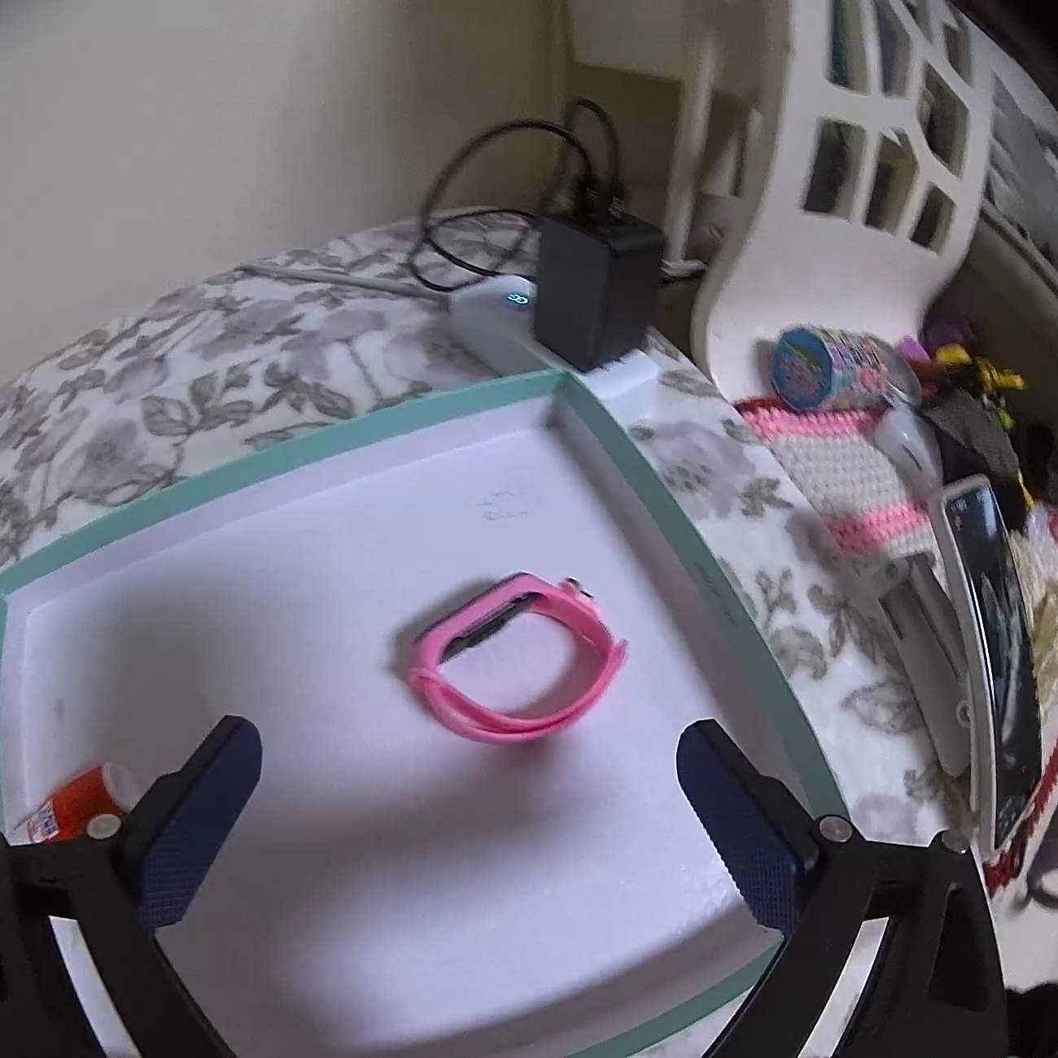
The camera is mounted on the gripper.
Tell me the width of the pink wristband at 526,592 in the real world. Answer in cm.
6.2 cm wide.
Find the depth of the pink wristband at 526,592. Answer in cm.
Maybe 15.9 cm.
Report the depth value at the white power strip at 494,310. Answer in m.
I'd estimate 0.235 m.
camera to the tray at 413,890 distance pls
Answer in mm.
The camera is 132 mm from the tray at 413,890.
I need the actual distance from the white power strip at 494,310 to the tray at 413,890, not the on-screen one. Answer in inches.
That's roughly 10.2 in.
